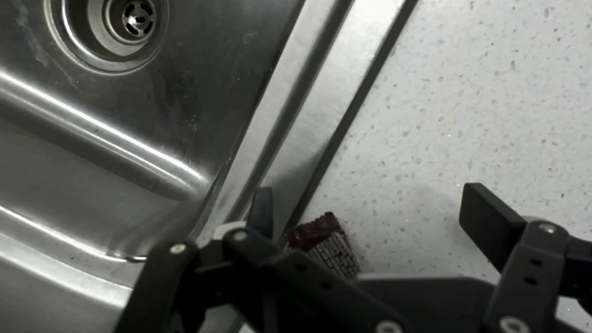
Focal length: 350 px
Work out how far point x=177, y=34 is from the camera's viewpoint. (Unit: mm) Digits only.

317

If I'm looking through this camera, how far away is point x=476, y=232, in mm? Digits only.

147

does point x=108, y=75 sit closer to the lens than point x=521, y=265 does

No.

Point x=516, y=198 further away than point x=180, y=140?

No.

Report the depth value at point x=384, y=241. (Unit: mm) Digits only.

204

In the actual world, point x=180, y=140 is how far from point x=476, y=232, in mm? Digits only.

259

